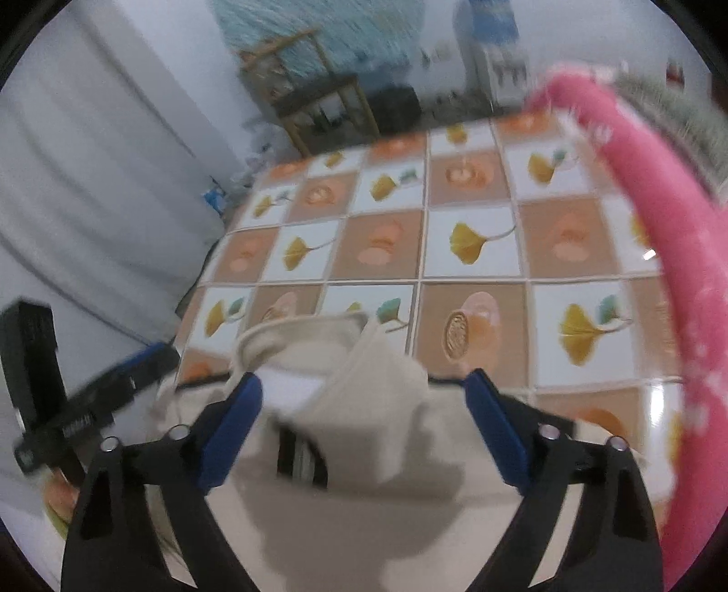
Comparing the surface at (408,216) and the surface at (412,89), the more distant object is the surface at (412,89).
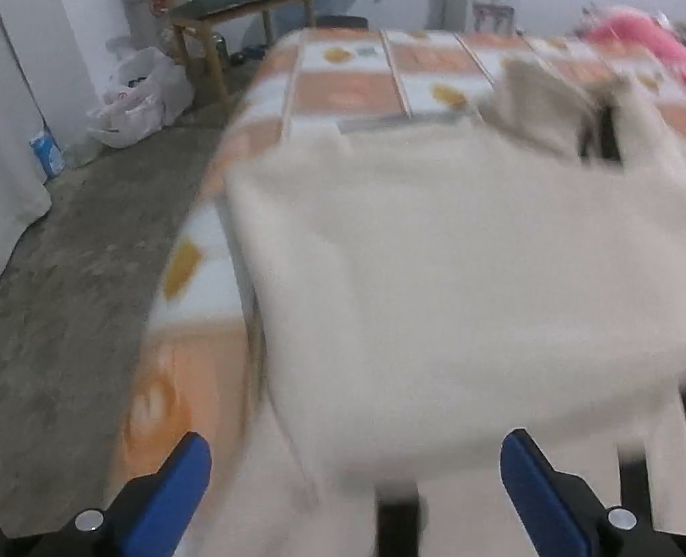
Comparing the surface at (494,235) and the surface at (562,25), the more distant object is the surface at (562,25).
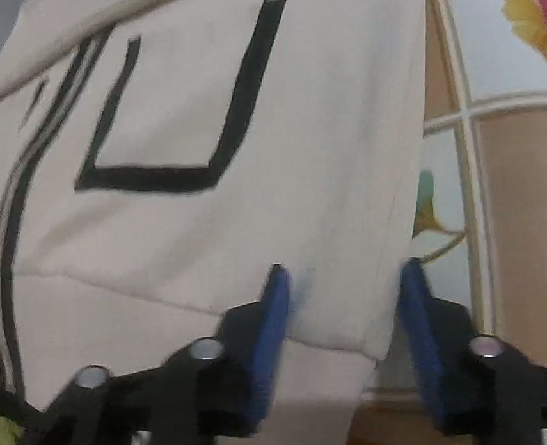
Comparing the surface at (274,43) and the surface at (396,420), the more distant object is the surface at (274,43).
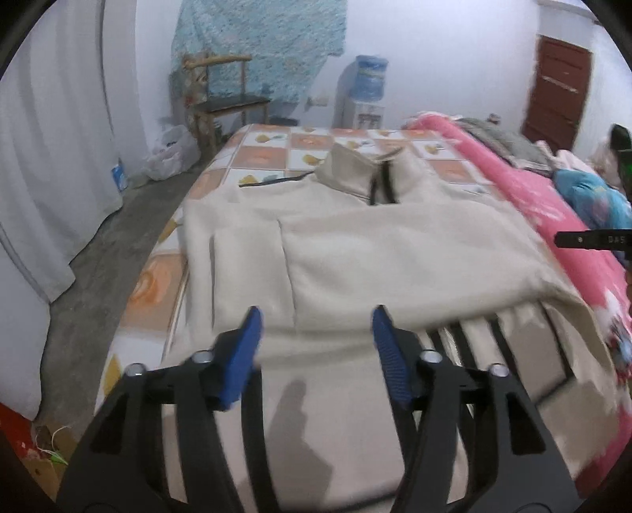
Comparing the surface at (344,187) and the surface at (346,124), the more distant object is the surface at (346,124).
